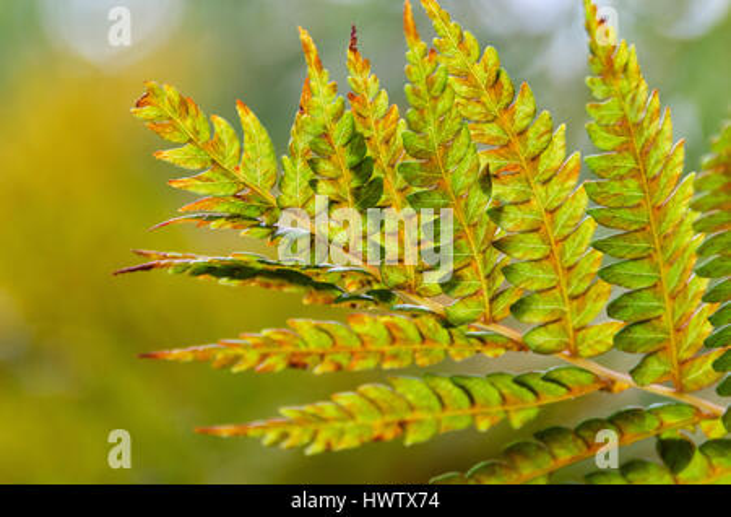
**Question:** Along the viewing direction, how far away is the green leaflet @ (418, 410)? Use inches. Just the number.
**Answer:** 6.1

**Question:** From where this photo was taken, how far away is the spot at (215, 143)? Use inches. Just the number.
**Answer:** 5.6

**Question:** Roughly how far is the spot at (454, 205) from the green leaflet @ (418, 410) in the actual scene? Use inches. Just the number.
**Answer:** 1.3

**Question:** Is the spot at (645, 262) more than 9.9 inches from where the picture was taken?
**Answer:** no

**Question:** How far off is the spot at (215, 143) from the spot at (354, 421)? Use inches. Just the number.
**Answer:** 1.8

**Question:** Report the depth value at the spot at (454, 205). Use inches. Just the number.
**Answer:** 5.5

**Question:** The spot at (354, 421) is how far from the camera? Use inches. Just the number.
**Answer:** 6.1

